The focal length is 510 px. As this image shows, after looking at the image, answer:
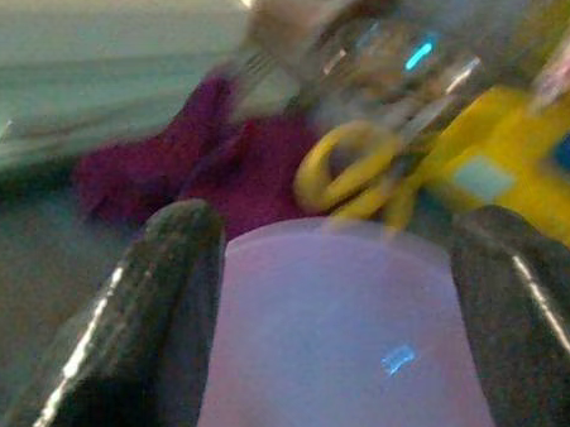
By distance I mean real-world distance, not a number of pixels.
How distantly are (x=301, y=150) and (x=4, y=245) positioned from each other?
16.0 cm

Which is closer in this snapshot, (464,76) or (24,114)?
(24,114)

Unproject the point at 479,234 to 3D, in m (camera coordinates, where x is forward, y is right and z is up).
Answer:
(0.083, 0.032, -0.003)

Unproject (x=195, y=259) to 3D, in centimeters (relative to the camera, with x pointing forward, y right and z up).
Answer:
(7.7, -1.3, -0.7)

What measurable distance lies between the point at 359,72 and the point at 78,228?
0.867ft

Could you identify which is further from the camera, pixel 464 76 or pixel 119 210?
pixel 464 76

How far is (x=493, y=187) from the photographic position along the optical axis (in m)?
0.286

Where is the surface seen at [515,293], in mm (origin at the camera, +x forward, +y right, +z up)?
(69, 32, -11)

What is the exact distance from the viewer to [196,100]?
0.274 metres

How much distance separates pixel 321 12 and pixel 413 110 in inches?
6.05

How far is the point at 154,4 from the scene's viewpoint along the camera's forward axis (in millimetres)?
324

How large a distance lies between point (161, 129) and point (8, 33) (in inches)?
3.69

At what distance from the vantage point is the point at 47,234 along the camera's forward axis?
271 millimetres

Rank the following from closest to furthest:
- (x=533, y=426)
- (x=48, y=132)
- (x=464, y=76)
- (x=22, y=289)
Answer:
(x=533, y=426) → (x=22, y=289) → (x=48, y=132) → (x=464, y=76)

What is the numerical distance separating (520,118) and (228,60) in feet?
0.644

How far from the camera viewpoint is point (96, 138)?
11.76 inches

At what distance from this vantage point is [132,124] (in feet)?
1.032

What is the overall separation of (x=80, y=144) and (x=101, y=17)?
0.250 ft

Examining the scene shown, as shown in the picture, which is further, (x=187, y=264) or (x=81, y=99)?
(x=81, y=99)

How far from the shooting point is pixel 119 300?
0.065 metres

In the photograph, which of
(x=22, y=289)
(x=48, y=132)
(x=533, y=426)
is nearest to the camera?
(x=533, y=426)

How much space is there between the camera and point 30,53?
301 millimetres

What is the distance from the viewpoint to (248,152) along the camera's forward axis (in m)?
0.278
